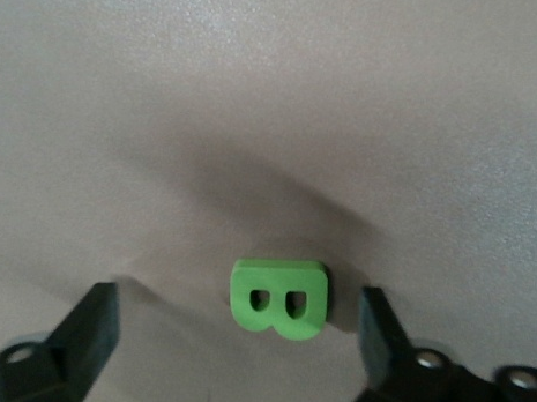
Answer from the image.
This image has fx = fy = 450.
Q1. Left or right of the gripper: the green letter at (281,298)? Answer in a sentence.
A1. With the gripper as reference, the green letter at (281,298) sits to the right.

